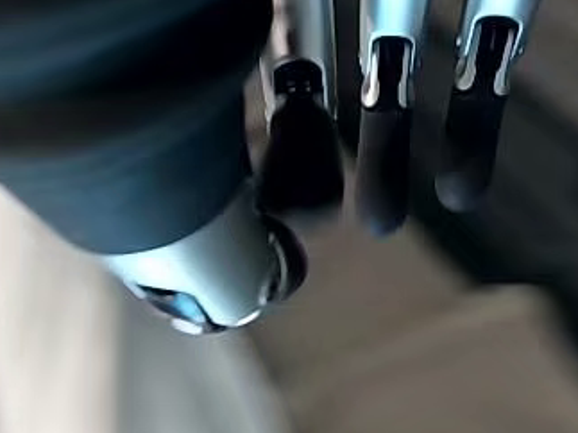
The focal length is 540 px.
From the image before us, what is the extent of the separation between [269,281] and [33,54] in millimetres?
71

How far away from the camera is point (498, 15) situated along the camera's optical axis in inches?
4.60

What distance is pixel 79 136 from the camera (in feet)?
0.225

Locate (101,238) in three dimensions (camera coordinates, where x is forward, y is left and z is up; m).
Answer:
(0.091, 0.030, -0.004)

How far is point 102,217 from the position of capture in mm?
86

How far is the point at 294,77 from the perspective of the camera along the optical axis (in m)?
0.131

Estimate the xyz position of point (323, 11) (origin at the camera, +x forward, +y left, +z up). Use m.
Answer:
(0.122, -0.008, 0.047)

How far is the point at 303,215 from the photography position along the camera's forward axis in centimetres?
12.8

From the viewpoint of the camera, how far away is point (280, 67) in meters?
0.131

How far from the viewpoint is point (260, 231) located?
11.2cm

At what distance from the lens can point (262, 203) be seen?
0.403 feet

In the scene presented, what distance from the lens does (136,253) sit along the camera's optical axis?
0.315 ft

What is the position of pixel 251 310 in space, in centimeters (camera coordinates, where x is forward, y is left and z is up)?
(11.8, 0.8, -2.0)
